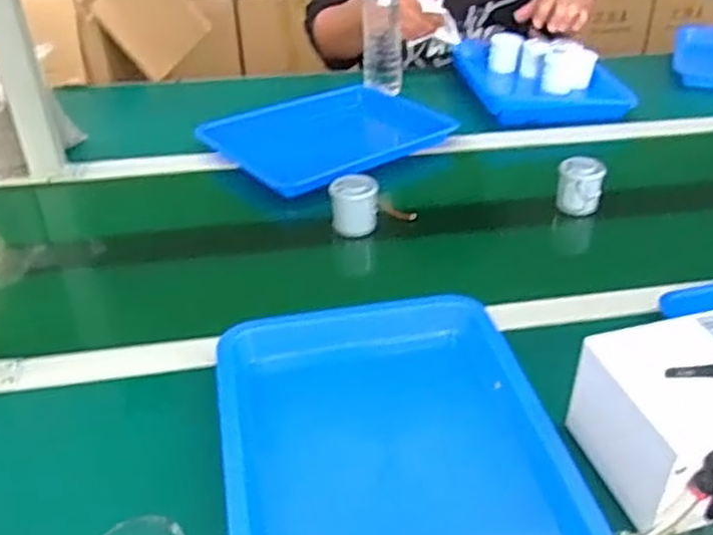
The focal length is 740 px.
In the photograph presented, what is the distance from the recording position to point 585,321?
0.771m

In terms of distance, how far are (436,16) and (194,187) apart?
55.4cm

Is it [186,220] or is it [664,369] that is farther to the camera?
[186,220]

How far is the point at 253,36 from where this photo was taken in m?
2.745

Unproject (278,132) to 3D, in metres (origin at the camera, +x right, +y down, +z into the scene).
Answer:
(-0.115, -0.200, 1.136)

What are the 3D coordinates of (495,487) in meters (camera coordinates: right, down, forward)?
(0.112, 0.177, 0.579)

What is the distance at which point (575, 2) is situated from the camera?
1303mm

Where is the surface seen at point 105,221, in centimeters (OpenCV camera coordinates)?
(-37.1, -6.6, 113.5)

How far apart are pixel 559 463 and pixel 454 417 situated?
0.360 feet

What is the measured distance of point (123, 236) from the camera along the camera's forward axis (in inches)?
45.60

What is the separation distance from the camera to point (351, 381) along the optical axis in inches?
27.56

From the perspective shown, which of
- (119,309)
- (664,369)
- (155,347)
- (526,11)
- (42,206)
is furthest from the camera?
(526,11)

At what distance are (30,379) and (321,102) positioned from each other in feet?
2.317

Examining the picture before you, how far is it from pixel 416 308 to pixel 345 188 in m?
0.237

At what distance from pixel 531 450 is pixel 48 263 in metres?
0.829

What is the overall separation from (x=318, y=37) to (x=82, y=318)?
2.423 ft

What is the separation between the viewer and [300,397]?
678 millimetres

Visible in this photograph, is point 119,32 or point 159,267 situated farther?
point 119,32

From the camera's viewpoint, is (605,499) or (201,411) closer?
(605,499)

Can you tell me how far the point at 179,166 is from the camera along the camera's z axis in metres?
1.092

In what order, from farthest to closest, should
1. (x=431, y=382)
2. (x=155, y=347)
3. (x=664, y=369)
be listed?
(x=155, y=347) → (x=431, y=382) → (x=664, y=369)

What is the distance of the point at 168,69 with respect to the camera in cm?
147.4

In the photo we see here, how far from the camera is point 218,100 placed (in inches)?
54.28
